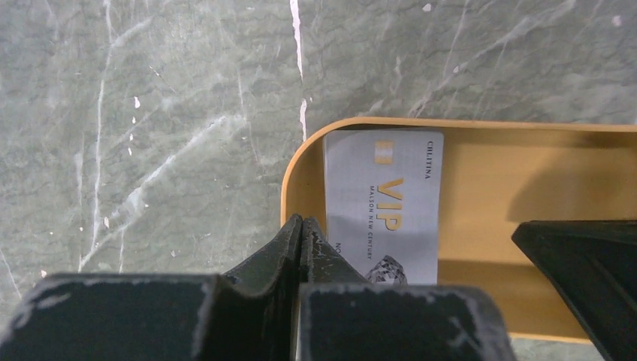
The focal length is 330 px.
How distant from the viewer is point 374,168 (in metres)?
0.158

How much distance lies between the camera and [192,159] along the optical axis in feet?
0.650

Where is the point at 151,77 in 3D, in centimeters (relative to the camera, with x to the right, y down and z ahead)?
(-9.8, -6.2, 19.0)

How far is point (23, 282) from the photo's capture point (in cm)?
23.0

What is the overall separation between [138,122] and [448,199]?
0.621ft

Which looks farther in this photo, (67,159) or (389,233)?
(67,159)

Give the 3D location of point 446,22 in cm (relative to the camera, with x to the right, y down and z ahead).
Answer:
(6.8, -8.4, 16.8)

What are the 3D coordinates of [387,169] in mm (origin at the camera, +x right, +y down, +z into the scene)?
(34, -6, 157)

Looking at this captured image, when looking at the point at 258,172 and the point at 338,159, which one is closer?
the point at 338,159

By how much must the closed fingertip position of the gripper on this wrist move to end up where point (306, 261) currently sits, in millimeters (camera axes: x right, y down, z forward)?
(3, 5, -58)

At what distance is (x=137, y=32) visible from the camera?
0.185 m

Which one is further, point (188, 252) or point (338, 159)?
point (188, 252)

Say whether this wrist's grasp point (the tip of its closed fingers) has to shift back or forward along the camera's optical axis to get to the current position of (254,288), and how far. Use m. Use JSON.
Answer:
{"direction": "back", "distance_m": 0.080}

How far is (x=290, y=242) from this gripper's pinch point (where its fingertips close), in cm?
4.4

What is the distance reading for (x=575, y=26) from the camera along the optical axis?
163 millimetres

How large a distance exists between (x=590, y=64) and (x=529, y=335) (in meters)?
0.141

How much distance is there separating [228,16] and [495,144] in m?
0.162

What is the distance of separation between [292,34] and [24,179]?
0.657 feet

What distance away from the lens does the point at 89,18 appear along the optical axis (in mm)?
186

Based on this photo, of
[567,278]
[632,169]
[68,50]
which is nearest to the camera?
[567,278]

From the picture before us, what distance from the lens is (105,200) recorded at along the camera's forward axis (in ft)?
0.688

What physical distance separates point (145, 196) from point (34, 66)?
0.102 m

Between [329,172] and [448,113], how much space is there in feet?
0.250

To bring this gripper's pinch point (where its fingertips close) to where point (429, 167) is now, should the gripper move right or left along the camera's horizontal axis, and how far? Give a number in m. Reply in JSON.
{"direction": "right", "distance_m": 0.059}

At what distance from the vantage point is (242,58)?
0.183 metres

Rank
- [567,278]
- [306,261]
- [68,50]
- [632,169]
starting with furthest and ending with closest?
1. [68,50]
2. [632,169]
3. [567,278]
4. [306,261]

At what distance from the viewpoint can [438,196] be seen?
157 millimetres
